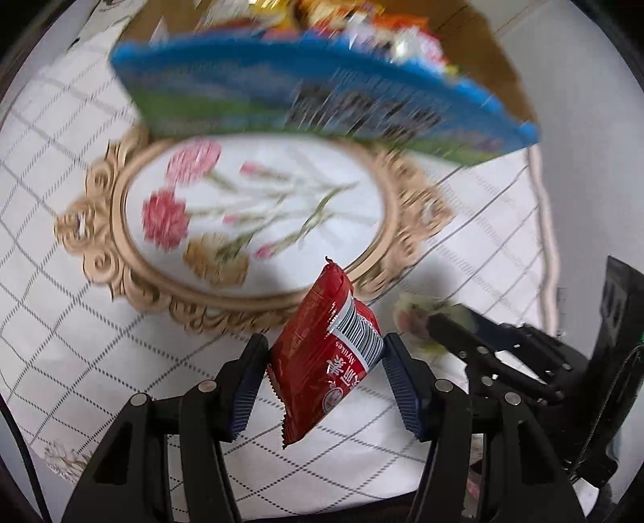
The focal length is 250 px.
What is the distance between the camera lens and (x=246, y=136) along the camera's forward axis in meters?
0.184

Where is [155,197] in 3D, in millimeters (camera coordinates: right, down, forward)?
(-150, -65, 167)

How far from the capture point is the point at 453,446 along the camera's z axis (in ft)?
0.164

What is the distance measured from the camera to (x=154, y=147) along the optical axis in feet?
0.530

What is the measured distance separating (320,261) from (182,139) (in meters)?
0.170

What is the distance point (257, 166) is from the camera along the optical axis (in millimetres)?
189

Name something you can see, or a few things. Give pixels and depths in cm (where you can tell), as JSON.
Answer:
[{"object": "red snack packet", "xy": [322, 362], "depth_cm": 9.8}, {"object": "counter", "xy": [81, 314]}, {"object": "oval gold scroll-framed tray", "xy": [101, 225]}]

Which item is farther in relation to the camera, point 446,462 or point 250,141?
point 250,141

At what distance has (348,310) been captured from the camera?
0.106m

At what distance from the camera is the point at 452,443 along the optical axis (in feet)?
0.168

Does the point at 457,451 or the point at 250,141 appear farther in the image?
the point at 250,141

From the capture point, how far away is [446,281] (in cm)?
23.1

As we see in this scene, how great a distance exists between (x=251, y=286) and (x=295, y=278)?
1.43 inches

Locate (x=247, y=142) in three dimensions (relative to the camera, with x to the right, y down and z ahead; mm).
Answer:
(-71, -114, 185)

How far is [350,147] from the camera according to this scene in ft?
0.686

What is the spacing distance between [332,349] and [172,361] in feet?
0.521

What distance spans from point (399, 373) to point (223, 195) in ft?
0.593
